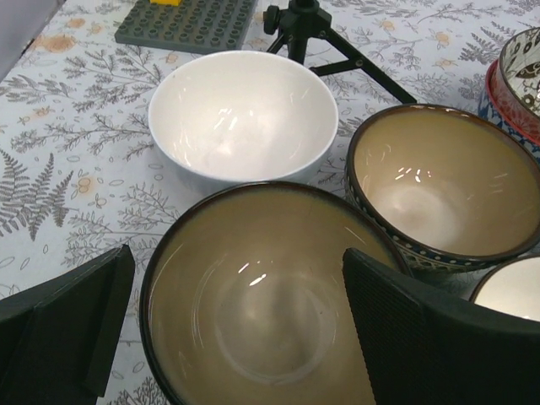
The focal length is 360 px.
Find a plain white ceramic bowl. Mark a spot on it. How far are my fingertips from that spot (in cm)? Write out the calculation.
Where the fingertips would meet: at (235, 252), depth ≈ 14.9 cm
Plain white ceramic bowl: at (243, 115), depth ≈ 26.7 cm
Ahead = object depth - fingertip depth = 26.7 - 14.9 = 11.8 cm
Right of the fingertips ≈ 0.4 cm
Down from the fingertips ≈ -8.6 cm
Total distance = sqrt(ahead^2 + right^2 + down^2) = sqrt(11.8^2 + 0.4^2 + (-8.6)^2) = 14.6 cm
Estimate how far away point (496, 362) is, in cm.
5.9
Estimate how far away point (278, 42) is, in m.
0.28
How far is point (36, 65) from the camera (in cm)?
34.9
